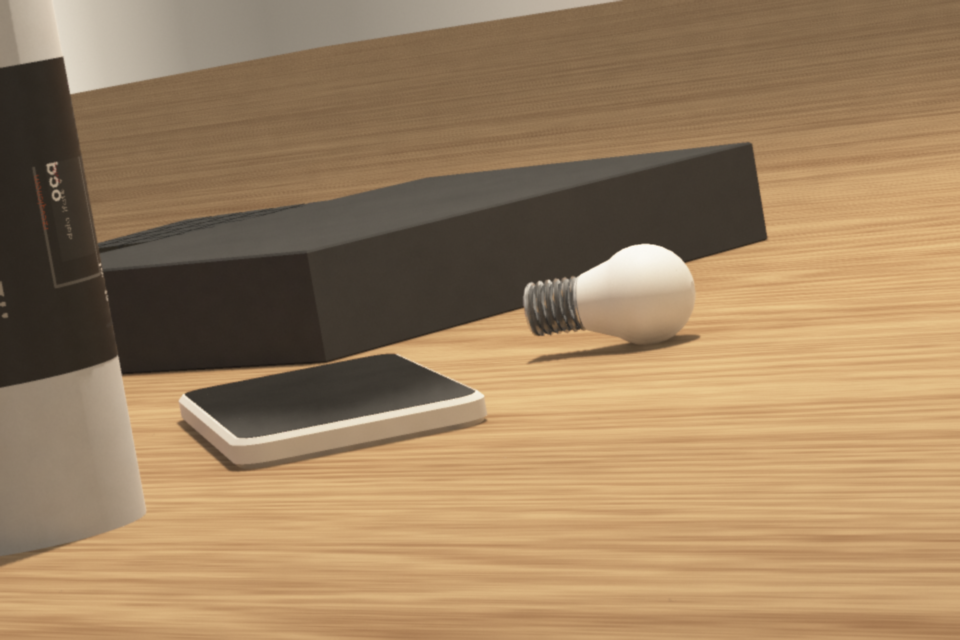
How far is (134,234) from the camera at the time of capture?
1682 millimetres

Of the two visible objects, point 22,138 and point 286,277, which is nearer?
point 22,138

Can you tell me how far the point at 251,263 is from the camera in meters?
1.123

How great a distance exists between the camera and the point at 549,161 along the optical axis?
1.973m

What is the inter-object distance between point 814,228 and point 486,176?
0.134 meters

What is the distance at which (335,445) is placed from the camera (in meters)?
0.887

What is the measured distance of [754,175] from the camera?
126.3cm

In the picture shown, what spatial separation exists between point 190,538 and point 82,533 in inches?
1.57

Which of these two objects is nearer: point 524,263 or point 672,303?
point 672,303

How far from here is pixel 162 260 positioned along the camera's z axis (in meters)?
1.171

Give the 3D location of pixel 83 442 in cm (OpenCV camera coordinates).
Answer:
(-9.6, 3.0, 81.5)

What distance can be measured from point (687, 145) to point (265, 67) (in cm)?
438.2

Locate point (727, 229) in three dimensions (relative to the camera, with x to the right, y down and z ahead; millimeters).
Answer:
(92, -34, 1251)

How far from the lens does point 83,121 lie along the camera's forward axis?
15.233ft

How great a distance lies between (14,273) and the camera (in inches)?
31.69

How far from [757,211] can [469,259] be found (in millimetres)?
154

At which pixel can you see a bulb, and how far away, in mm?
(617,298), 994 mm

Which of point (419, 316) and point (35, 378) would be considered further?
point (419, 316)

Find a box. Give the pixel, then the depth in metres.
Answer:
(414, 257), 1.137 metres
